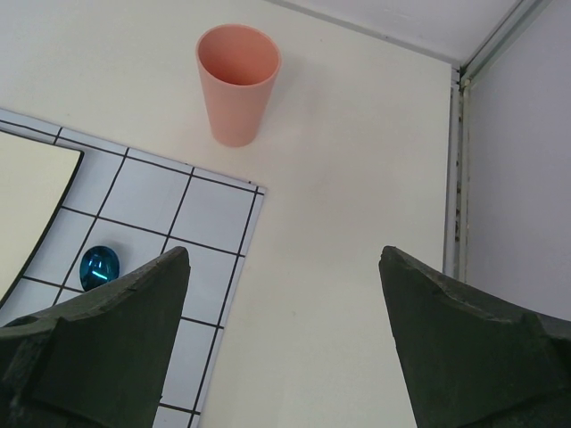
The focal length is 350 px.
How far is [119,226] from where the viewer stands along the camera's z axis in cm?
39.3

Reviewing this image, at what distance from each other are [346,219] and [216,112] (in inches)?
8.17

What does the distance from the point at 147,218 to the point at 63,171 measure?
0.348ft

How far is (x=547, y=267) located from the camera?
1.240ft

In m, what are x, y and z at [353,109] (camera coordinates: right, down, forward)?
(0.099, -0.159, 0.527)

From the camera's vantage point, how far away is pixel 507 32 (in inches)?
22.10

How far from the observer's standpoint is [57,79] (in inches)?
17.75

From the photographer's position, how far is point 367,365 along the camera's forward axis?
38.7cm

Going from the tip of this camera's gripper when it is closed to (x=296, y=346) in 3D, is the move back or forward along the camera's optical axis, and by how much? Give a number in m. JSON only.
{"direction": "forward", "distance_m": 0.231}

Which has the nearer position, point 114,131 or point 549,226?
point 549,226

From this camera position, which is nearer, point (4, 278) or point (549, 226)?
point (4, 278)

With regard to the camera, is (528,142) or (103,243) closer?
(103,243)

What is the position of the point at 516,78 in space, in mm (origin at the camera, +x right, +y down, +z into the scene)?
(344, -204, 520)

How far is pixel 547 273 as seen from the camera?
1.233 feet

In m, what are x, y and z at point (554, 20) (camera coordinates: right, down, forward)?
(0.366, -0.266, 0.476)

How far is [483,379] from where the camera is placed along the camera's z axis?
0.073 metres

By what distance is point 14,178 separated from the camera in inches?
15.10

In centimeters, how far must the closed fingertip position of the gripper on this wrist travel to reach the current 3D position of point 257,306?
25.7

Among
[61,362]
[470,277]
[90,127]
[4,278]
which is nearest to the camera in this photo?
[61,362]

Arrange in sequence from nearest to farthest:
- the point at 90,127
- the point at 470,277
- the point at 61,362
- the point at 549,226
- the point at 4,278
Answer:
the point at 61,362, the point at 4,278, the point at 549,226, the point at 90,127, the point at 470,277

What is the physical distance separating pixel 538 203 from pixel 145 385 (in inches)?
18.39

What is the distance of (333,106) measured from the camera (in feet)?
1.710

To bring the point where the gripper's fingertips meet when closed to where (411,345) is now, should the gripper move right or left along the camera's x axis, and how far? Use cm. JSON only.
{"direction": "right", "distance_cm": 4.2}

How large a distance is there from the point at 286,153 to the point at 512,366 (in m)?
0.426

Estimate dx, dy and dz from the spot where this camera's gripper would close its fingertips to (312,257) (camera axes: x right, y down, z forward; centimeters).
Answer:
(3.2, 3.6, 27.4)

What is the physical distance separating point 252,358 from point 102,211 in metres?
0.235

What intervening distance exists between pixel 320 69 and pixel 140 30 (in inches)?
10.80
